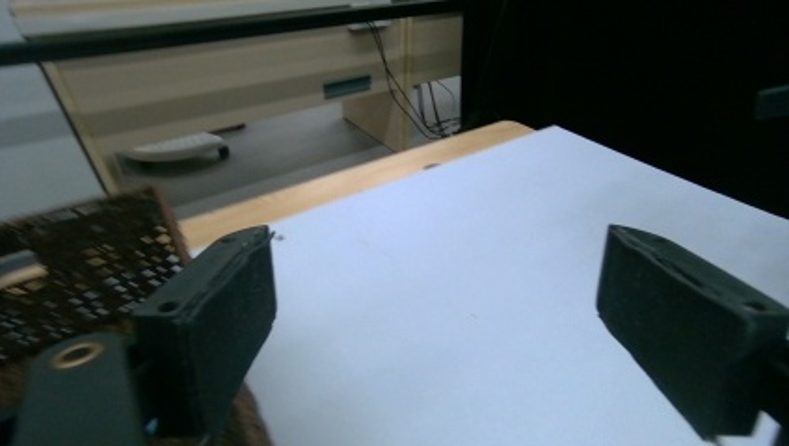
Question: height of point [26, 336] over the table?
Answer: 2.2 centimetres

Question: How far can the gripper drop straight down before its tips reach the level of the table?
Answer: 21.0 centimetres

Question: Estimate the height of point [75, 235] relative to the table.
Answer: 9.7 centimetres

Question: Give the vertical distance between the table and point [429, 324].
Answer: 0.0 centimetres

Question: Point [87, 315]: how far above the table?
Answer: 2.1 centimetres

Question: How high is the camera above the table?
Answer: 28.2 centimetres

